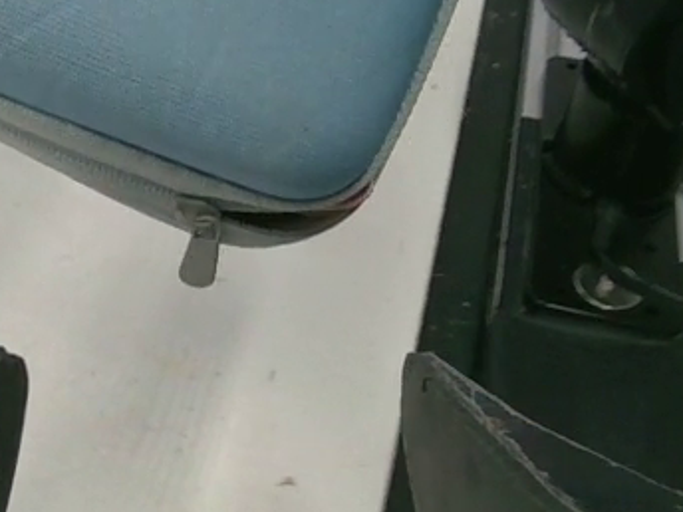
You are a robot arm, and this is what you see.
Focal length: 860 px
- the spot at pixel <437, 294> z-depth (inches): 16.2
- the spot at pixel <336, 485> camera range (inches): 13.3
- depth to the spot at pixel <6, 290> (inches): 15.0
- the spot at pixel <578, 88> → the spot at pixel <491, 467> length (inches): 14.0
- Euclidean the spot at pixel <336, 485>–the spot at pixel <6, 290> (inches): 6.9
